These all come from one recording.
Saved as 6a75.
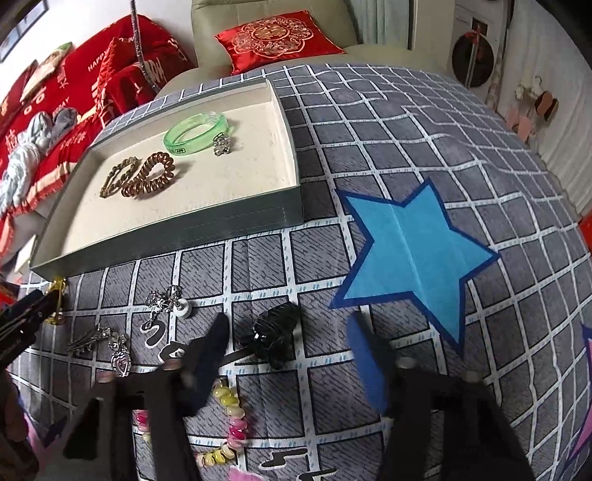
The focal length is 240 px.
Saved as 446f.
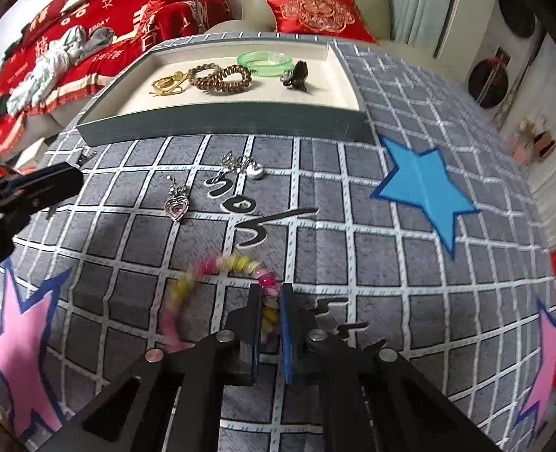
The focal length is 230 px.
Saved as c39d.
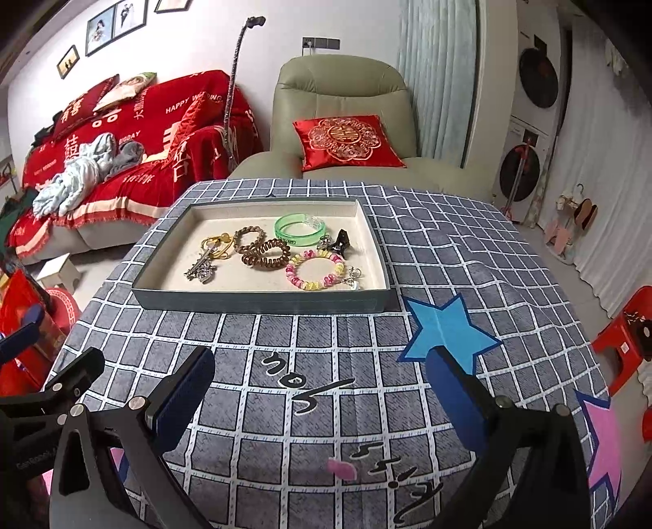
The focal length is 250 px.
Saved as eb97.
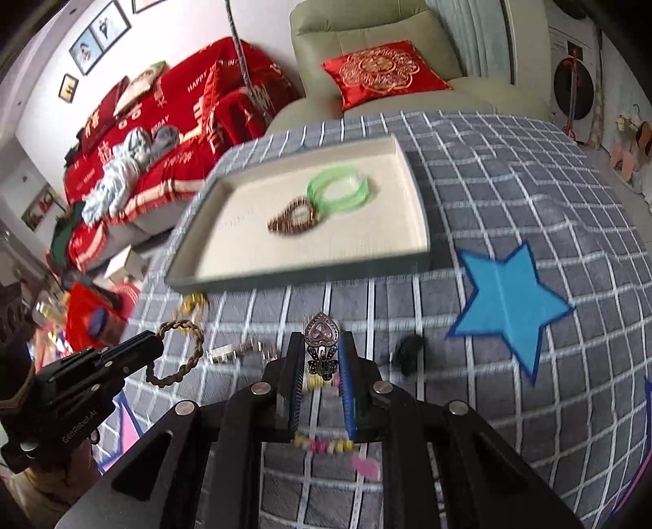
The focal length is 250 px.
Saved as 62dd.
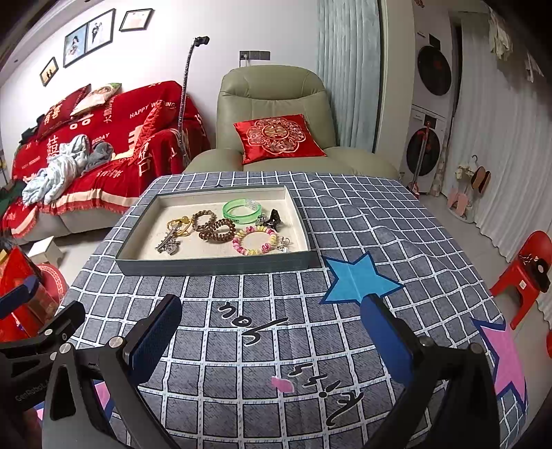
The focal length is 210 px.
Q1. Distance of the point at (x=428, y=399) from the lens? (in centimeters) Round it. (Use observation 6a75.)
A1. 5

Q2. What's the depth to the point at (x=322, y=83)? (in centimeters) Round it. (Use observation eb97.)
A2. 87

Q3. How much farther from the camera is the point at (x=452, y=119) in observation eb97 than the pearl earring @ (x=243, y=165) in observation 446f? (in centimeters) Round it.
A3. 16

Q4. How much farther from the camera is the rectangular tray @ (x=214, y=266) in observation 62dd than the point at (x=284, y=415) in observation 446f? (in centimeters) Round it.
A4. 18

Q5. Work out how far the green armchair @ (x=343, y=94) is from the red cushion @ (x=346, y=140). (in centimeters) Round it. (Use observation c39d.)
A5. 43

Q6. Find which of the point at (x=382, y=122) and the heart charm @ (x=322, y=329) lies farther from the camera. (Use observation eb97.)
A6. point at (x=382, y=122)

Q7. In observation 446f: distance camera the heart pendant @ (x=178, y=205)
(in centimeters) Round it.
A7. 15

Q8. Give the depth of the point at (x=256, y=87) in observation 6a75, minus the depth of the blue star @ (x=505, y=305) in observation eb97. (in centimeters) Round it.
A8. 8

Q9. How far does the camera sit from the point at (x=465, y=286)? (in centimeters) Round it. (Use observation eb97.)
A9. 19

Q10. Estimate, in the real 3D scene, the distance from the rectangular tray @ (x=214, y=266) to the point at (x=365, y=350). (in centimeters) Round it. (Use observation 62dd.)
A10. 21

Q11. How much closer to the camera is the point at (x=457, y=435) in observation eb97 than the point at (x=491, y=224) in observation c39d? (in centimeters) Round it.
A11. 39

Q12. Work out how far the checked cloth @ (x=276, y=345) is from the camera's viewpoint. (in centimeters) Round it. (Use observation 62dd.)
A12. 21

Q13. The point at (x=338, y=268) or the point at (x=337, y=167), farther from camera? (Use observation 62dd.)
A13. point at (x=337, y=167)

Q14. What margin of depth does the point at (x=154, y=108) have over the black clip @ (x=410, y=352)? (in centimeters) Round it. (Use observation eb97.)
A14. 95

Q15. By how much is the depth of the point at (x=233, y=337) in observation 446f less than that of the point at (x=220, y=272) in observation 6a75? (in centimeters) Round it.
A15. 7

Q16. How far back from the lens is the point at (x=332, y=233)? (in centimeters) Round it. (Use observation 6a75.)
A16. 15

